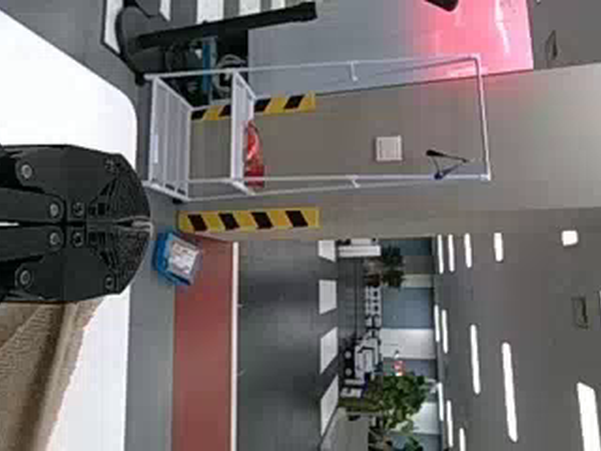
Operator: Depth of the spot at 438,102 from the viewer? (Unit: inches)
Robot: 79.7
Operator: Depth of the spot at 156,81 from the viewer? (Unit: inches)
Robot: 76.2
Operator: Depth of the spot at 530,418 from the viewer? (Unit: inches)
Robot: 191.6
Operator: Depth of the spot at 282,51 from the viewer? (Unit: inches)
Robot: 89.5
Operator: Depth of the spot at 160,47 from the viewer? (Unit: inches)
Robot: 81.9
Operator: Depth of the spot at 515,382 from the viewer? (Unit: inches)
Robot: 213.6
